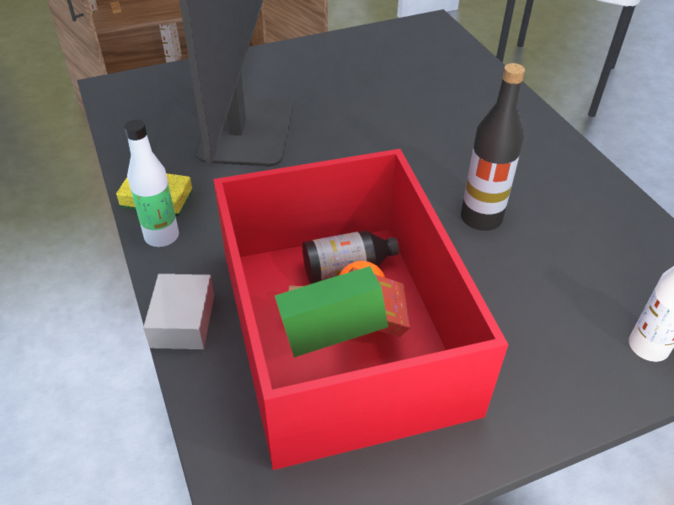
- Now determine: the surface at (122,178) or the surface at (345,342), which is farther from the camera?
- I think the surface at (122,178).
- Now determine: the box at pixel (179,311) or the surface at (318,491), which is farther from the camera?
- I think the box at pixel (179,311).
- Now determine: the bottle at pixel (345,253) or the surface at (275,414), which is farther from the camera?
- I think the bottle at pixel (345,253).
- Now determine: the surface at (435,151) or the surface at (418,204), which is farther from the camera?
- I think the surface at (435,151).
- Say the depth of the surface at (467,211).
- Approximately 1198 millimeters.
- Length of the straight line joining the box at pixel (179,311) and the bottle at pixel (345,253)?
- 268 millimeters or so.
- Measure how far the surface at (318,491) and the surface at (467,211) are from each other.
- About 562 millimeters.
